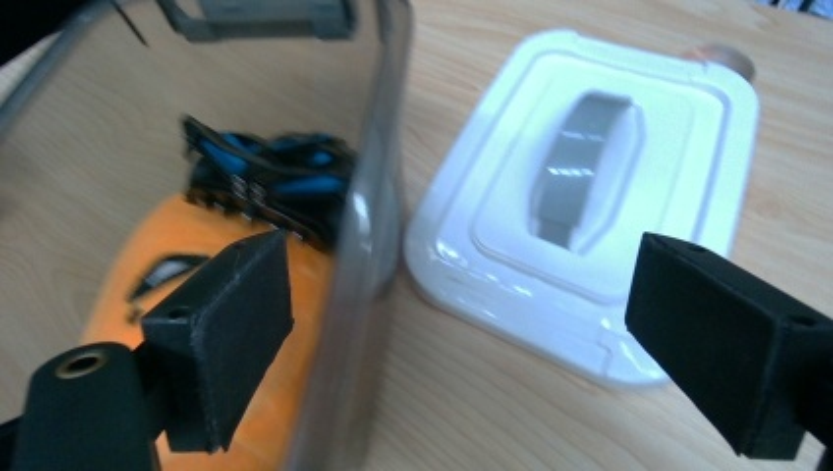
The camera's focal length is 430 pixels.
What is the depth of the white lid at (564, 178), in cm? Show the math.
Physical size ≈ 17.4 cm
Edge pixels: (465, 131), (726, 254)
Size in the image = √((726 − 465)² + (254 − 131)²) = 289 px
Distance = focal length × physical size / size in the image = 430 × 17.4 / 289 = 25.9 cm
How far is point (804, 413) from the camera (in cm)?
6.5
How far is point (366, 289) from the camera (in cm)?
12.3
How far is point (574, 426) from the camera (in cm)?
21.0
